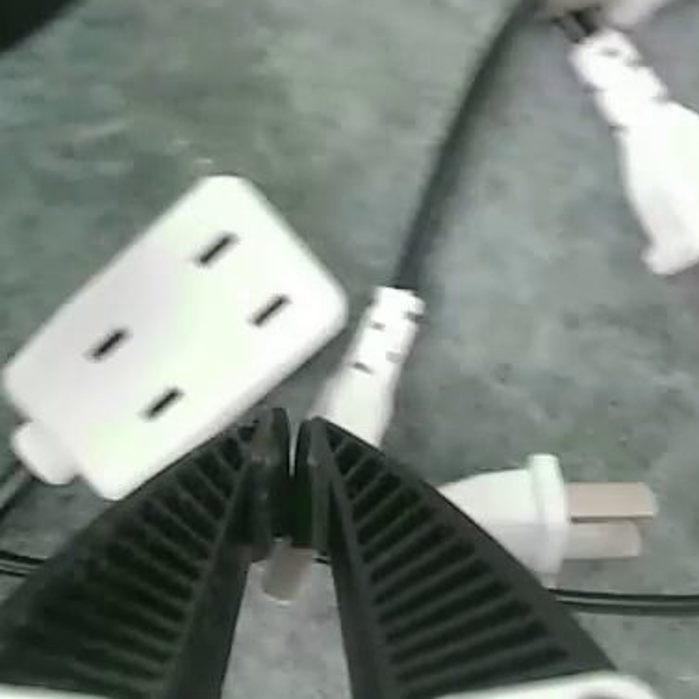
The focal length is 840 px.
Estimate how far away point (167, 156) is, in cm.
15.0
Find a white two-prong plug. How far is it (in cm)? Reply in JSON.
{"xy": [364, 362], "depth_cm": 15.0}
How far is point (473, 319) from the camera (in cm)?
15.3
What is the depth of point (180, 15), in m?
0.15
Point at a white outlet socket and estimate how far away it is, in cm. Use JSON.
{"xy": [177, 330], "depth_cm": 13.6}
